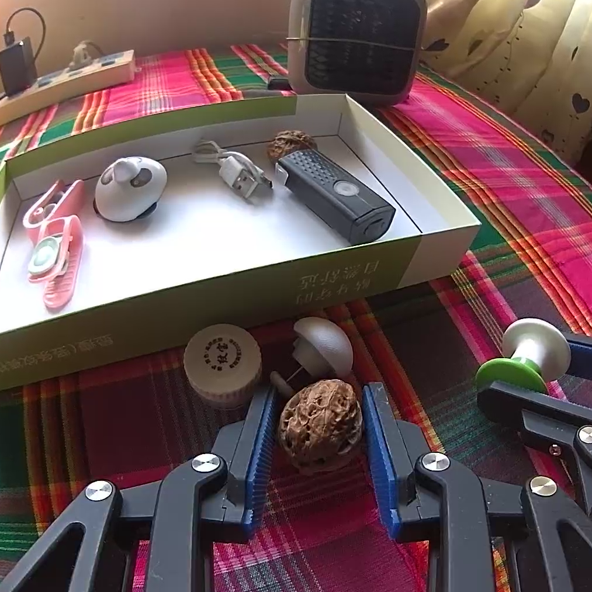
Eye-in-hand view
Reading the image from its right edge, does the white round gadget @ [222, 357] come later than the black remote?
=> yes
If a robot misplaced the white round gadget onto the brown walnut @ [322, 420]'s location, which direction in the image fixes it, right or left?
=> left
